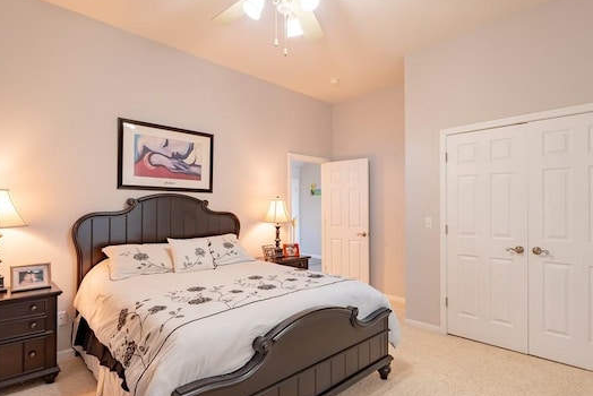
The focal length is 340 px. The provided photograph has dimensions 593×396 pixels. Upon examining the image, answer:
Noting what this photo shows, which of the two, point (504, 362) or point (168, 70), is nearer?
point (504, 362)

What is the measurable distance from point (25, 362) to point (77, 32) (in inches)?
104

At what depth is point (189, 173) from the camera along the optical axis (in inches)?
148

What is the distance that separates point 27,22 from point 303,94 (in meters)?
3.08

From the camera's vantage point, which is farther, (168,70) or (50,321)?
(168,70)

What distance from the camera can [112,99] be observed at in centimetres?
325

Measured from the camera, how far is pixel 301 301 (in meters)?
2.06

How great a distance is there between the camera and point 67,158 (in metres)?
3.01

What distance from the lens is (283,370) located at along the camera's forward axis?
183 cm

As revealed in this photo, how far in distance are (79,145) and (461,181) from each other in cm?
349

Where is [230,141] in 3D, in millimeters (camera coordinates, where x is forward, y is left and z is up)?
(4118, 778, 662)

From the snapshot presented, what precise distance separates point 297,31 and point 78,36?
76.2 inches

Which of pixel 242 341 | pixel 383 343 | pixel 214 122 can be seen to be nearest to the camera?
pixel 242 341

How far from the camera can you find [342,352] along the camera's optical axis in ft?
7.13

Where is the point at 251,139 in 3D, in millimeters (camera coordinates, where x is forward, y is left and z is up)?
(4332, 551, 727)

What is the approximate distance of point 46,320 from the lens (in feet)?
8.13

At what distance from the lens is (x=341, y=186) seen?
510 cm

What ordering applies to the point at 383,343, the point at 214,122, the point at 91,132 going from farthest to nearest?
1. the point at 214,122
2. the point at 91,132
3. the point at 383,343

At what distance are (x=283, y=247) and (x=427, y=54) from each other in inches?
106

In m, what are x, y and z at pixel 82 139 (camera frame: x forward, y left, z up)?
(3.08, 1.86, 0.50)

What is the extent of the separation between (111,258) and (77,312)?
588 mm

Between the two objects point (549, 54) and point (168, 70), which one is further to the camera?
point (168, 70)

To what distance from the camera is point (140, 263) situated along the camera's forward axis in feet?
9.44
